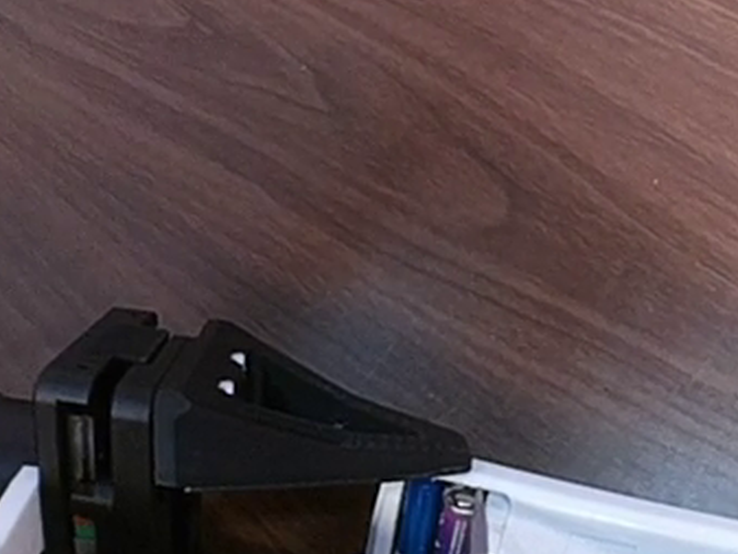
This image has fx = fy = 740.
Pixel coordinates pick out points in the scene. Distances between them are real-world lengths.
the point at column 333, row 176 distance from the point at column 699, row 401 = 15.7cm
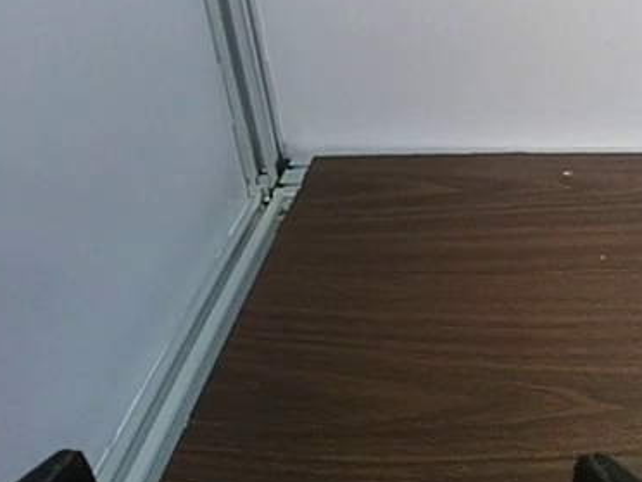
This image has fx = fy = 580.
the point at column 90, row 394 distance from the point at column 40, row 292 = 6.0cm
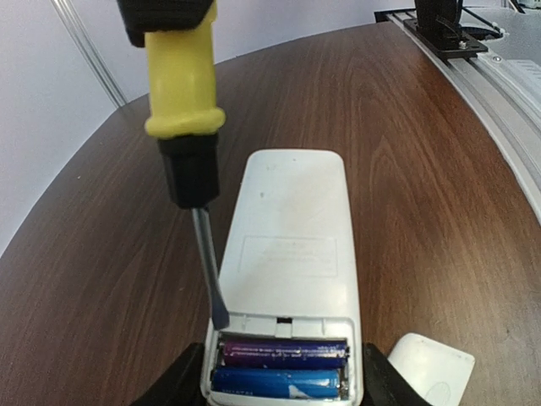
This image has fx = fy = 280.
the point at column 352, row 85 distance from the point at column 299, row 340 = 26.7cm
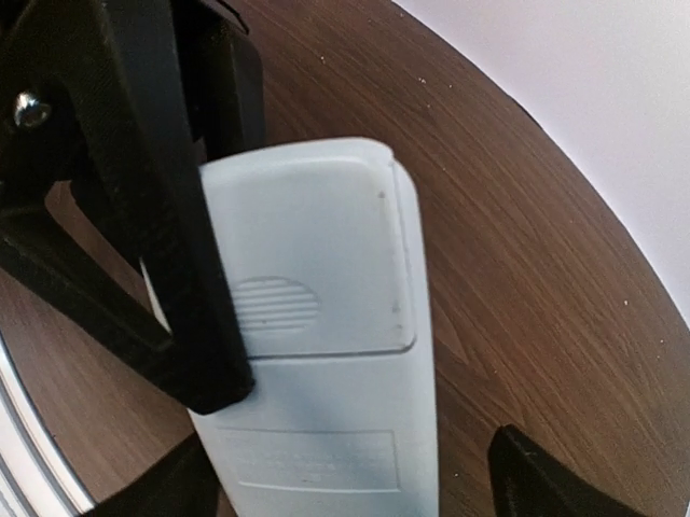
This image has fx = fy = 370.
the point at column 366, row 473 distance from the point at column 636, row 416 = 45.4cm
